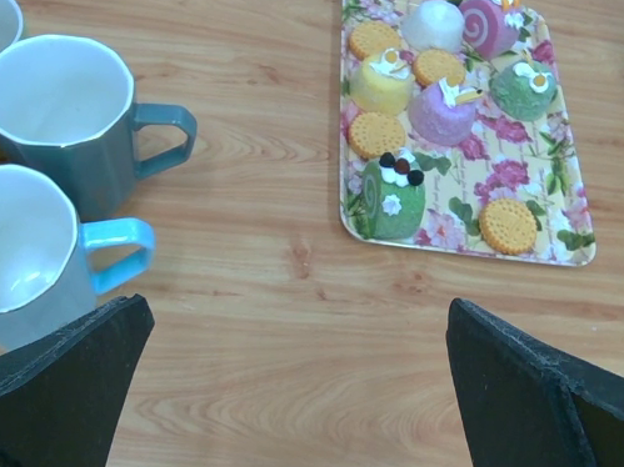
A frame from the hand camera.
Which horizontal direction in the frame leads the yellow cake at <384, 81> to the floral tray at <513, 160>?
right

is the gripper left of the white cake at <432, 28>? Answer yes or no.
yes

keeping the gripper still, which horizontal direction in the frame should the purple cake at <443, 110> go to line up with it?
left

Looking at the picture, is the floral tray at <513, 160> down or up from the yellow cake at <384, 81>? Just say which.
down

